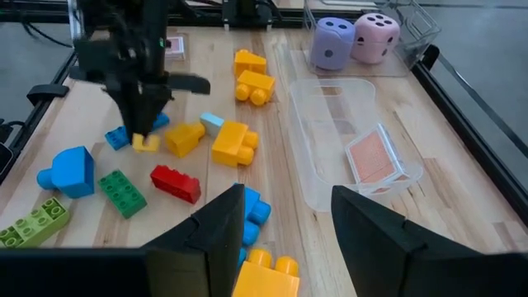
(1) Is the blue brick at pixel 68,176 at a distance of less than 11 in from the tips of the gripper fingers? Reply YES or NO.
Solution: NO.
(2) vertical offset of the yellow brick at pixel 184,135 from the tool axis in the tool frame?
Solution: Down: 2.6 in.
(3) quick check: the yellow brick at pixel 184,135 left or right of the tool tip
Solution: Left.
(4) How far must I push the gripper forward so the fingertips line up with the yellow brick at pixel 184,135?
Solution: Around 11.3 in.
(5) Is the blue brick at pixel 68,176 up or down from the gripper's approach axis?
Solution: Down.
